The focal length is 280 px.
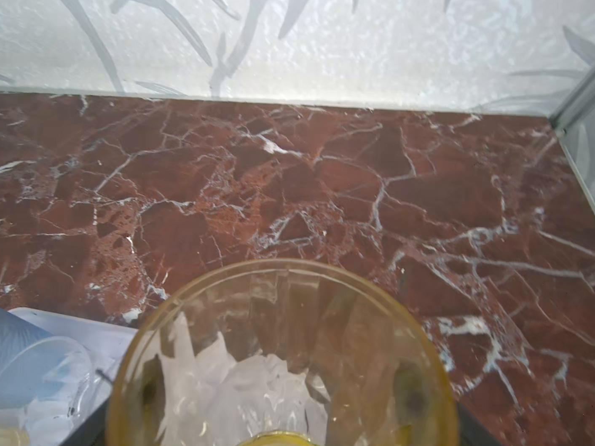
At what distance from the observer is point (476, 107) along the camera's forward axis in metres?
0.516

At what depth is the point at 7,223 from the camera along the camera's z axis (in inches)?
15.04

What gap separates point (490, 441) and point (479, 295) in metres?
0.320

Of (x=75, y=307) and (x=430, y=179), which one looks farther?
(x=430, y=179)

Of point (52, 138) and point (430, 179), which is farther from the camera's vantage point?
point (52, 138)

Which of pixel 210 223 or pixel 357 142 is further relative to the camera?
pixel 357 142

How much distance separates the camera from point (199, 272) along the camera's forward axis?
0.351m

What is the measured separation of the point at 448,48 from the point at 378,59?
0.102m

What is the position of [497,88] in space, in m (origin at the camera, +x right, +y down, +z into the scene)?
(0.327, -0.209, 0.492)

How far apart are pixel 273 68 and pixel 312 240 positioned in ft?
1.010

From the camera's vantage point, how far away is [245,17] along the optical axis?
0.432m

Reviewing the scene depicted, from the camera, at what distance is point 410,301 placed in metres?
0.338

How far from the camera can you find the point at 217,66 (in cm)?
49.9

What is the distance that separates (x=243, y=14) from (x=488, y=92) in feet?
1.378

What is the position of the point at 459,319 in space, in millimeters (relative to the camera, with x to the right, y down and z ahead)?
(176, 98, 330)

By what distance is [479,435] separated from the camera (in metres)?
0.070

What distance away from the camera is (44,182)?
16.49 inches
